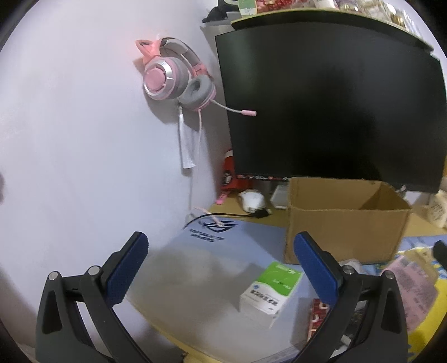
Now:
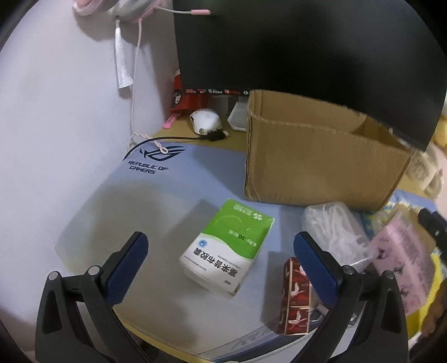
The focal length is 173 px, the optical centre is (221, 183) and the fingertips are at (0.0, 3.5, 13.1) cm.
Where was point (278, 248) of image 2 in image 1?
[306, 295]
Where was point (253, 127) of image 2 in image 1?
[291, 214]
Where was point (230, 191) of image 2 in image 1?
[273, 257]
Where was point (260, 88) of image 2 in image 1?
[296, 174]
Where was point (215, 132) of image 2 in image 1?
[261, 210]
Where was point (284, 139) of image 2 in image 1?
[310, 221]
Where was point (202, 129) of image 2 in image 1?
[250, 207]
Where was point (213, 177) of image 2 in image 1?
[260, 247]
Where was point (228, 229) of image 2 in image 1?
[272, 279]
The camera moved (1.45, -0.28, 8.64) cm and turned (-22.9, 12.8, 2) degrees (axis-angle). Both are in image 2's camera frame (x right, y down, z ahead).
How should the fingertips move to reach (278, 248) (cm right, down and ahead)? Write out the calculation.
Match in image 1: (306, 295)
Lens distortion: too large to triangulate
Depth by eye: about 16.6 cm
Right of the camera: about 6.1 cm
Down from the camera: about 6.8 cm
Offset = (right, down, depth) - fingertips = (6.1, 6.8, 16.6) - (0.0, 3.5, 13.1) = (6.1, 3.3, 3.5) cm
If I closed now, would that point be between the fingertips? no
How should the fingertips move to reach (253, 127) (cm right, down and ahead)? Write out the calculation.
Match in image 1: (291, 214)
Lens distortion: too large to triangulate
Depth by eye: about 14.7 cm
Right of the camera: about 2.9 cm
Down from the camera: about -5.0 cm
Offset = (right, down, depth) - fingertips = (2.9, -5.0, 14.7) - (0.0, 3.5, 13.1) = (2.9, -8.5, 1.6) cm
If I closed now, would that point be between the fingertips? no
